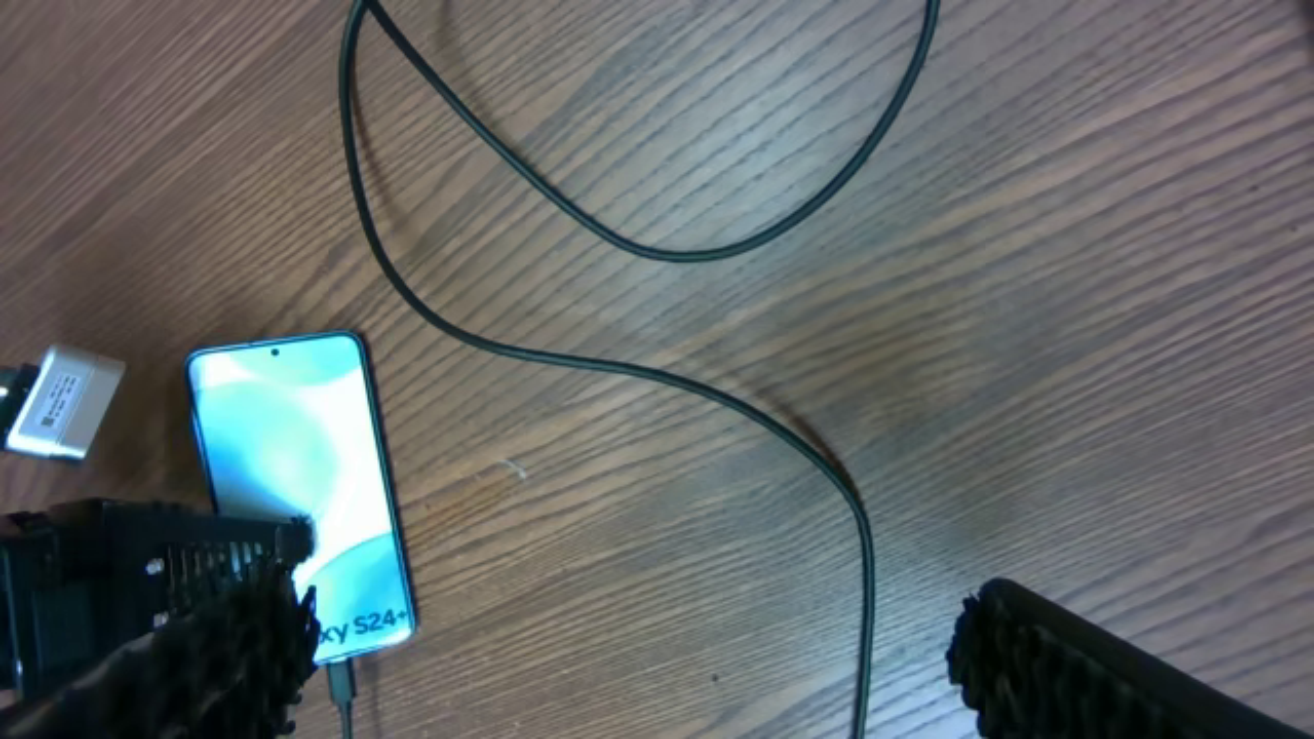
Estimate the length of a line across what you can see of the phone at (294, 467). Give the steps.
Actual size ~ 16.4 cm
Edge pixels: (271, 341), (331, 659)
Size in the image = sqrt((331 - 271)**2 + (659 - 341)**2) = 324 px
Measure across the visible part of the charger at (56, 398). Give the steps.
Actual size ~ 4.2 cm
Edge pixels: (45, 456), (67, 345)
Size in the image = sqrt((67 - 45)**2 + (456 - 345)**2) = 113 px
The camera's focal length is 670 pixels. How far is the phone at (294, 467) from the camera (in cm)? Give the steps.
Depth = focal length * actual size / size in the image = 670 * 16.4 / 324 = 33.9 cm
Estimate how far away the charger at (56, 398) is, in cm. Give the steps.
Depth = focal length * actual size / size in the image = 670 * 4.2 / 113 = 24.9 cm
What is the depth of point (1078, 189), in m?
0.249
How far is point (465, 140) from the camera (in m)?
0.299
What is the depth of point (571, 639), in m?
0.326
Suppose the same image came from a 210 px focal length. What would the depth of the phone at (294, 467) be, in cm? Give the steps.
Depth = focal length * actual size / size in the image = 210 * 16.4 / 324 = 10.6 cm
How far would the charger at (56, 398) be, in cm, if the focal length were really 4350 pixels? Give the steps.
Depth = focal length * actual size / size in the image = 4350 * 4.2 / 113 = 161.7 cm
